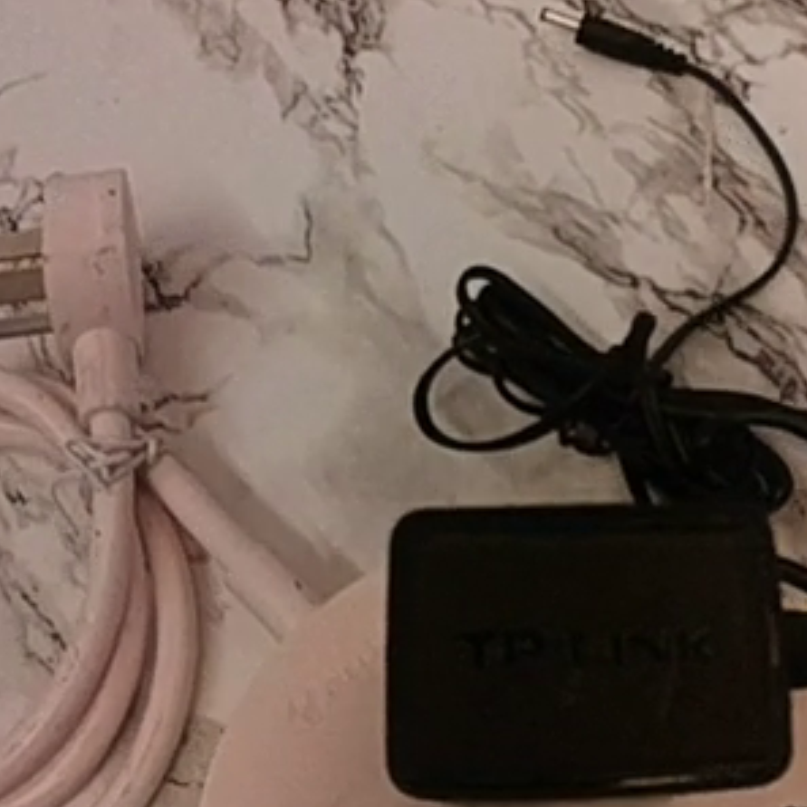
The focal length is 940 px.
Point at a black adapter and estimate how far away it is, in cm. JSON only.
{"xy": [582, 653], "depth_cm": 8.3}
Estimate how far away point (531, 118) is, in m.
0.20
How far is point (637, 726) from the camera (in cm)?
8.1
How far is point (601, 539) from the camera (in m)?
0.09
